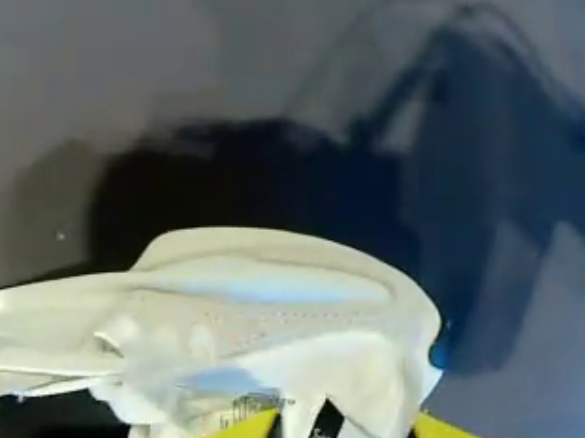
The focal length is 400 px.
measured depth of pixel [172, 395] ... 117 mm.
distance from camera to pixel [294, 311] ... 118 mm.
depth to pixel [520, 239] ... 188 mm.
